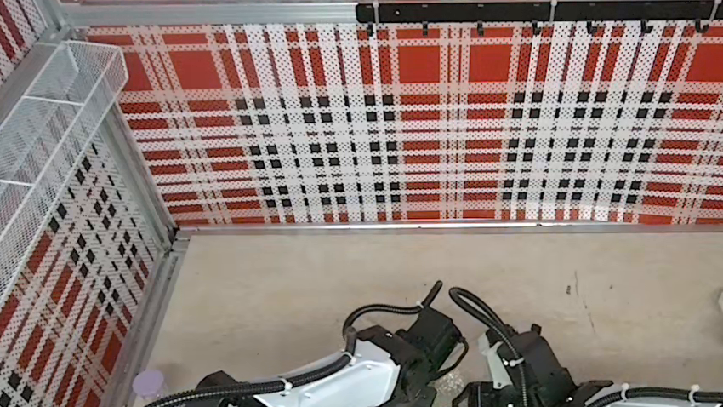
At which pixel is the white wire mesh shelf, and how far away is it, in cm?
(36, 145), 81.5 cm
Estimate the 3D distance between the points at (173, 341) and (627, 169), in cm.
88.5
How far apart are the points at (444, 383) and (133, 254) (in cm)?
64.6
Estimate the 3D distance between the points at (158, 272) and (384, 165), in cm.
49.7
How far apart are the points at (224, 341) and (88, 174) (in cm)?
34.9
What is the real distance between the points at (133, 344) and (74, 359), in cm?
14.8
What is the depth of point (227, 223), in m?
1.28
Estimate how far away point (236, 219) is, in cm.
127.0
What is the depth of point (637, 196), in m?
1.24
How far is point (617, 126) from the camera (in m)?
1.11
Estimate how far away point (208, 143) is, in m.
1.12
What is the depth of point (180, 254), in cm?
121.6
